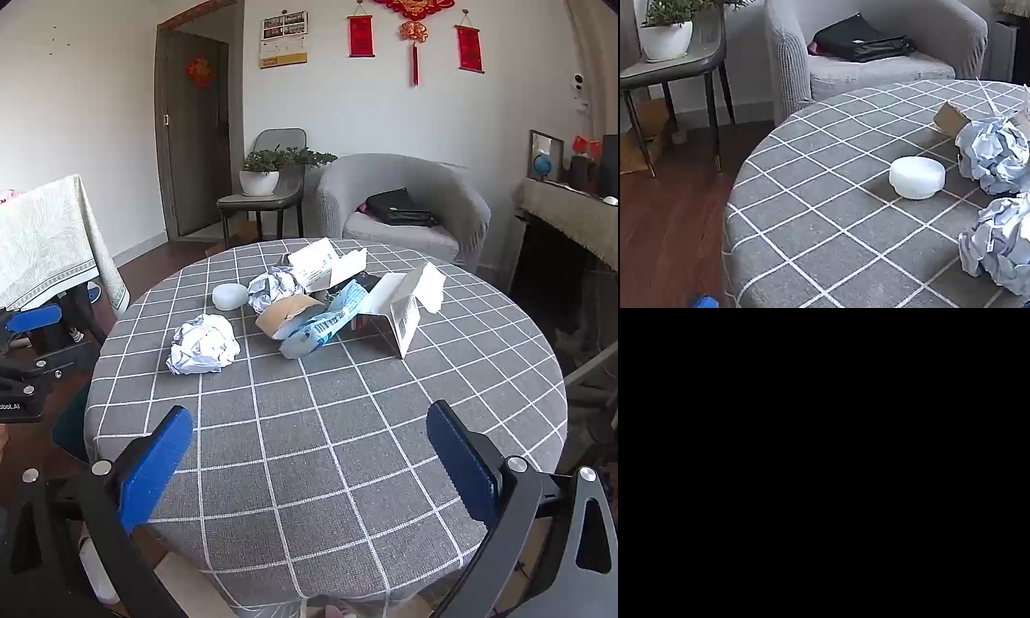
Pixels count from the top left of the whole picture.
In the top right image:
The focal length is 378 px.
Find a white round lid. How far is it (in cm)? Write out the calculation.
Location: (917, 176)
Edges: (888, 178), (946, 178)
Apparent span = 946 - 888 = 58 px
True span ≈ 4.0 cm
Distance = focal length × true span / apparent span = 378 × 4.0 / 58 = 26.1 cm
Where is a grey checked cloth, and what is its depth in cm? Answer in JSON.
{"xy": [870, 277], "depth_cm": 19.6}
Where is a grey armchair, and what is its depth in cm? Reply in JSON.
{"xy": [876, 32], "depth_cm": 138.8}
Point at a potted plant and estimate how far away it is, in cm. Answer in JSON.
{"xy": [667, 32], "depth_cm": 116.7}
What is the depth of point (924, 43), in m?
1.31
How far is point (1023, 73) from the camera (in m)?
1.52
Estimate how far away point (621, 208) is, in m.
1.17
